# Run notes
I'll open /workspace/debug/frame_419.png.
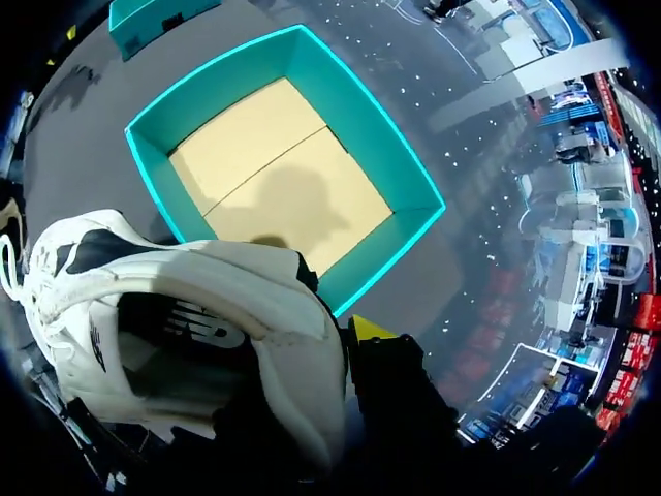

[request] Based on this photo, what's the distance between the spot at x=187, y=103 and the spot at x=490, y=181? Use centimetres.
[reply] 75.1 cm
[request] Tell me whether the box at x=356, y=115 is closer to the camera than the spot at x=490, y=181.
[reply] yes
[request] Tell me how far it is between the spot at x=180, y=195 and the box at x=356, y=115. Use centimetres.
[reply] 29.3 cm
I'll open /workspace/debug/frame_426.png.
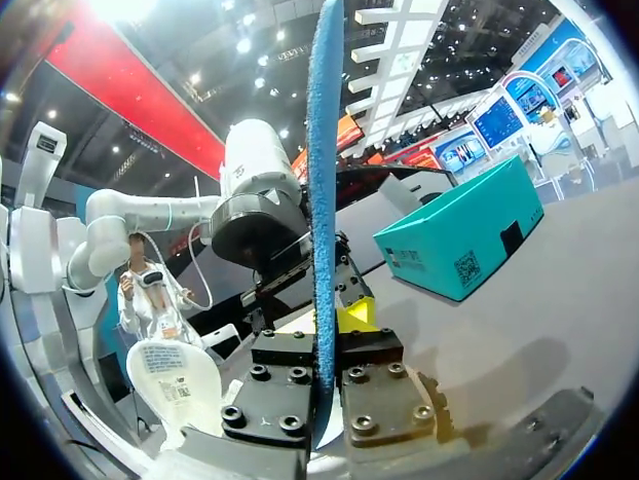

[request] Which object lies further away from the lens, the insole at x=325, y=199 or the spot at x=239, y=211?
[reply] the spot at x=239, y=211
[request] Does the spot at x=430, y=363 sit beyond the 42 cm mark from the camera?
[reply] no
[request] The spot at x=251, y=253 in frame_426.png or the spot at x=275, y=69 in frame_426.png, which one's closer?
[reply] the spot at x=251, y=253 in frame_426.png
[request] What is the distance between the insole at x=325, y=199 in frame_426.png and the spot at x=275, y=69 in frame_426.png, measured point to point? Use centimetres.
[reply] 603.4 cm
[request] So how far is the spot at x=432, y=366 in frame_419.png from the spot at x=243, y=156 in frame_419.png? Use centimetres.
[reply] 67.5 cm
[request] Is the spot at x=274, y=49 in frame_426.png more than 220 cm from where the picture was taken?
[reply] yes
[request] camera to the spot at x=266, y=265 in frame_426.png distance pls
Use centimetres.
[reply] 22.1 cm
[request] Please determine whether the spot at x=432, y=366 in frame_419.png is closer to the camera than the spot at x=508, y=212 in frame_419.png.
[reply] yes
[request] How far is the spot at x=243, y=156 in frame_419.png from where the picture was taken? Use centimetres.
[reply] 33.4 cm
